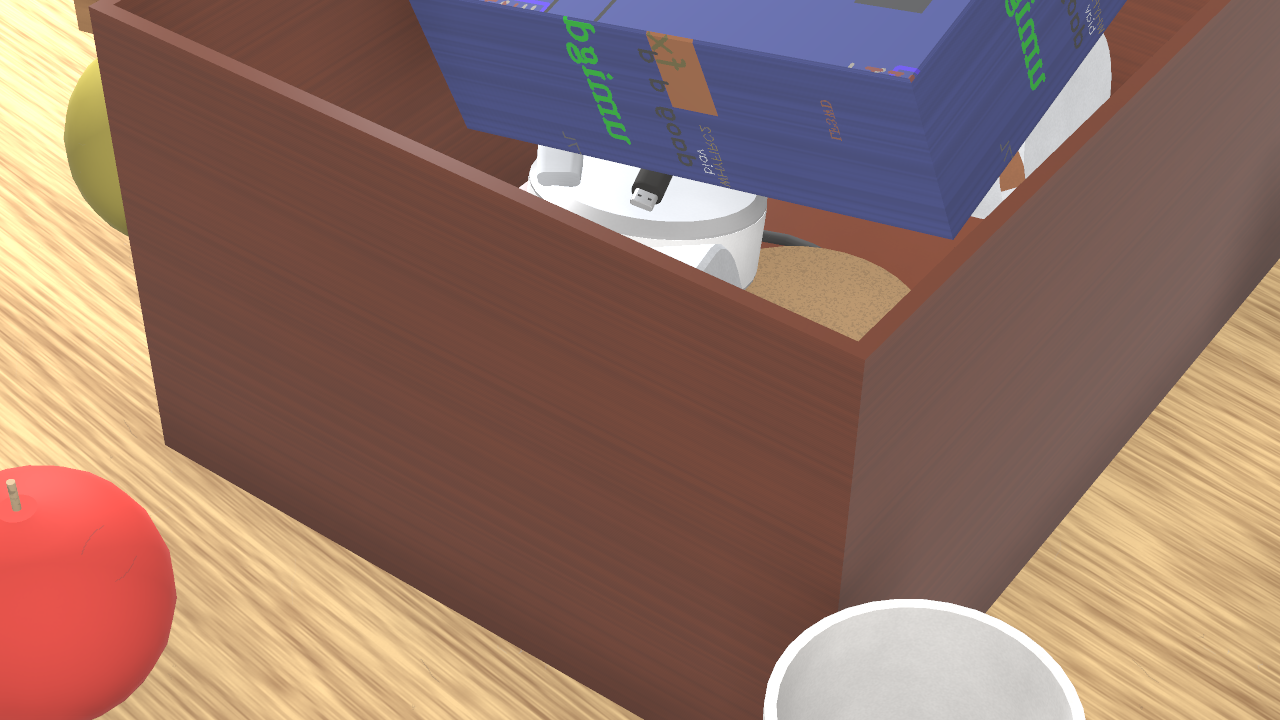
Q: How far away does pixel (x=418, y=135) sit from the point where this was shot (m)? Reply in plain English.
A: The camera sees pixel (x=418, y=135) at a depth of 0.762 metres.
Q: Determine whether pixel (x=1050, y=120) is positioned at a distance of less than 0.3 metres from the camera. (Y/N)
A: N
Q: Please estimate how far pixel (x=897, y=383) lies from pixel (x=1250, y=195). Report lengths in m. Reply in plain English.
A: In the real scene, pixel (x=897, y=383) and pixel (x=1250, y=195) are separated by 0.267 metres, point to point.
